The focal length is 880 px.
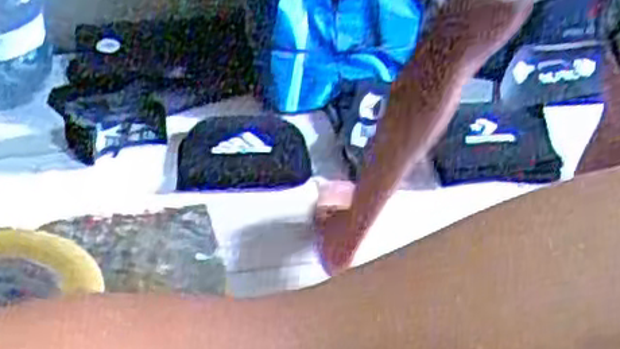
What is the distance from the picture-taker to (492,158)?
5.943 ft

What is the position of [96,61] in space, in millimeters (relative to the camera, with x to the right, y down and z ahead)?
(-455, -241, 1867)

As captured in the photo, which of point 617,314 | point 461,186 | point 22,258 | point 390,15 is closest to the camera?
point 617,314

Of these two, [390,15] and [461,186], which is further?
[390,15]

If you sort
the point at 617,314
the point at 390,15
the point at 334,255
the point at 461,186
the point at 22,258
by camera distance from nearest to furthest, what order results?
the point at 617,314, the point at 22,258, the point at 334,255, the point at 461,186, the point at 390,15

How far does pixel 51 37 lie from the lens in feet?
5.847

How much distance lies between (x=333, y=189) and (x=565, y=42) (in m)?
0.714

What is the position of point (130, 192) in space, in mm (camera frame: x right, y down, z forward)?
(-342, 33, 1671)

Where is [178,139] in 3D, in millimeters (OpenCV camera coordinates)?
(-259, -69, 1732)

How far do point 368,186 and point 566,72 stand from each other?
0.648 meters

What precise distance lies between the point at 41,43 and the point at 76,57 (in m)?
0.076

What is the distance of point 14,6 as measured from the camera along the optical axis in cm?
177.8

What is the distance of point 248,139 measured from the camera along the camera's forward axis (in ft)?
5.761

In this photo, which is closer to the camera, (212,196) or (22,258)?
(22,258)

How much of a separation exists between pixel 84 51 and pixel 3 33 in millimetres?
169

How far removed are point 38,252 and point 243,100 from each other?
1215 millimetres

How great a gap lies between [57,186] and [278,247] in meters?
0.501

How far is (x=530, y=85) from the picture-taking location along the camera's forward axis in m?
1.861

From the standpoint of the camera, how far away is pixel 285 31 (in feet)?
5.738

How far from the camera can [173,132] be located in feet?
5.764

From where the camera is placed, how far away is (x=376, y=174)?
1.509 meters

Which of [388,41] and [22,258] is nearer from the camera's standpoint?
[22,258]

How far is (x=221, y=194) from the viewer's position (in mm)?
1598
